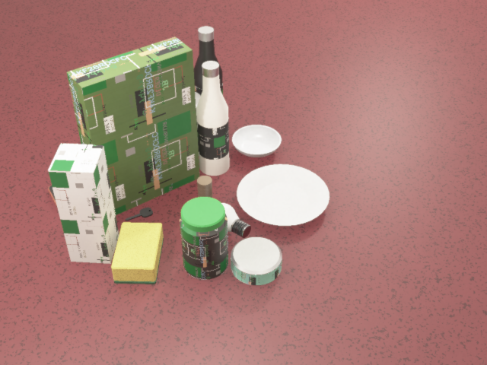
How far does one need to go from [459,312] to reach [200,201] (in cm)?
44.7

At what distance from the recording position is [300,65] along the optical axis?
5.320ft

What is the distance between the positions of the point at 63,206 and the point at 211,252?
24.5 centimetres

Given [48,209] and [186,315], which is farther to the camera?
[48,209]

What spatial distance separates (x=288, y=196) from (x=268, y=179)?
0.059 m

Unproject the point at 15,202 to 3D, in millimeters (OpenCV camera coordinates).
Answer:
(-428, 38, 1244)

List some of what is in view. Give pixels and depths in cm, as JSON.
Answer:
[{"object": "sponge", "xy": [138, 253], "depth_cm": 109.1}, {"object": "plate", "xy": [283, 195], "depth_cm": 125.4}]

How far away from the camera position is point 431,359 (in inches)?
38.64

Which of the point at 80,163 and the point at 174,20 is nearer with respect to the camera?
the point at 80,163

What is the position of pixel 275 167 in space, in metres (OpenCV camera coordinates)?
(0.062, -0.029, 1.295)

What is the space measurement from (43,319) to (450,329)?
24.87 inches

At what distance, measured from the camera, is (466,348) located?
0.996 meters

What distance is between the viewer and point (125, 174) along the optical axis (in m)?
1.175

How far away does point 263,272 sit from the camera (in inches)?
42.05

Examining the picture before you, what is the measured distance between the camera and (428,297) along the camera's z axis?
107.0cm

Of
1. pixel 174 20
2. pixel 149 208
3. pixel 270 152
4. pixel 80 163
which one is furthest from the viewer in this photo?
pixel 174 20

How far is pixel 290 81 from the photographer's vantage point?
1566 mm

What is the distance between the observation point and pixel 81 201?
3.396 feet
